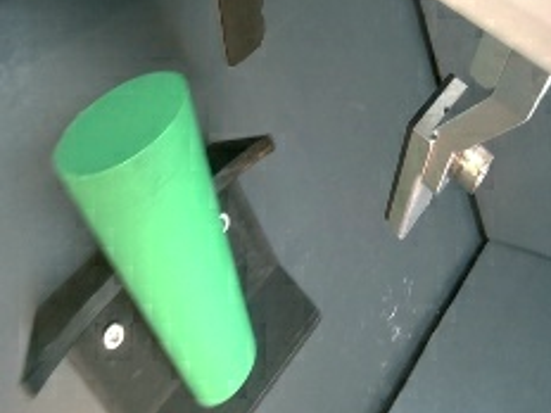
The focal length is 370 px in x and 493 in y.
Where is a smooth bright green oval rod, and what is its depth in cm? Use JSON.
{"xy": [134, 162], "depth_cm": 10.6}
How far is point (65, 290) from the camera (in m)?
0.184
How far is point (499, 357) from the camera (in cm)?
34.2
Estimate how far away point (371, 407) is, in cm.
32.3
